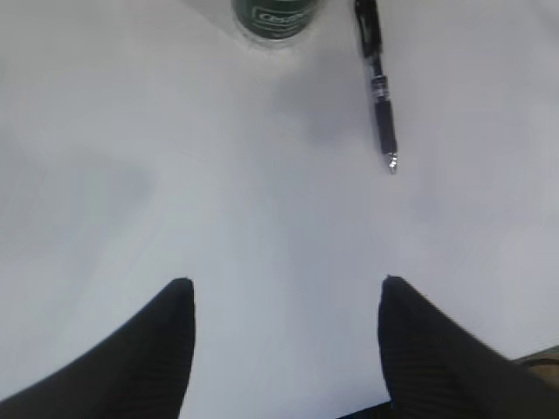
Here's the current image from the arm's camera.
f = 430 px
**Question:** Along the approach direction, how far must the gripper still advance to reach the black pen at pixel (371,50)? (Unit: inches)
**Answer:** 9.2 in

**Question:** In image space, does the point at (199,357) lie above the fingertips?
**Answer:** no

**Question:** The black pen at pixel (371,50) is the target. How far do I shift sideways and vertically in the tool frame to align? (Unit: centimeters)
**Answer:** 6.4 cm to the right, then 5.9 cm up

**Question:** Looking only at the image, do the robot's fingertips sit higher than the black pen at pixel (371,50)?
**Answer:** no

